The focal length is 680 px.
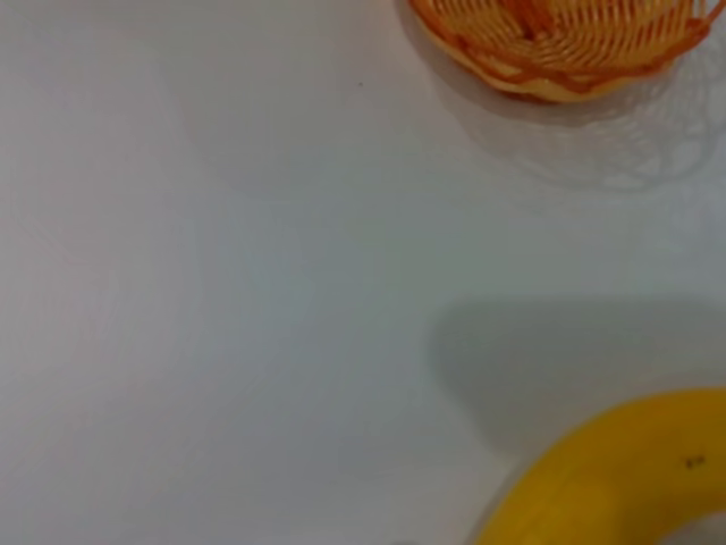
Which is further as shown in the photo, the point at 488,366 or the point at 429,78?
the point at 429,78

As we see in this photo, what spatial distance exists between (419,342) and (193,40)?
15.4cm

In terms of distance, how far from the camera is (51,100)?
0.870 ft

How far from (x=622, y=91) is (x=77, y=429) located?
231 millimetres

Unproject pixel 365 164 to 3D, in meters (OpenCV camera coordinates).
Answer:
(-0.002, -0.041, 0.256)

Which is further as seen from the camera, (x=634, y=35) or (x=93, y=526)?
(x=634, y=35)

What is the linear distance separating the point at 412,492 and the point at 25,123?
0.639ft

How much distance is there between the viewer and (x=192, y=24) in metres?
0.281

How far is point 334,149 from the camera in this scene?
10.19 inches

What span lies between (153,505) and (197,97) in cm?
15.0

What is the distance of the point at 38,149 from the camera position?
0.256m

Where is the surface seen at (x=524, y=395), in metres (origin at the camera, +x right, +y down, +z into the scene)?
(0.050, 0.039, 0.222)

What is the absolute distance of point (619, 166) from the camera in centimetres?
25.8

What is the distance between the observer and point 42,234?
24.3 centimetres

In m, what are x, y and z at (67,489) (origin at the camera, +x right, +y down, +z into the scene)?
(-0.091, 0.065, 0.208)

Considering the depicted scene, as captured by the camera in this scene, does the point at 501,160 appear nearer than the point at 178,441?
No

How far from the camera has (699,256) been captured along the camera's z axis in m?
0.243

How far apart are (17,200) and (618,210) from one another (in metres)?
0.216

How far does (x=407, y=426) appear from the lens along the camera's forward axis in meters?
0.217

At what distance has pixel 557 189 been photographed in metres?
0.253

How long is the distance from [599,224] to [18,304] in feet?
0.663
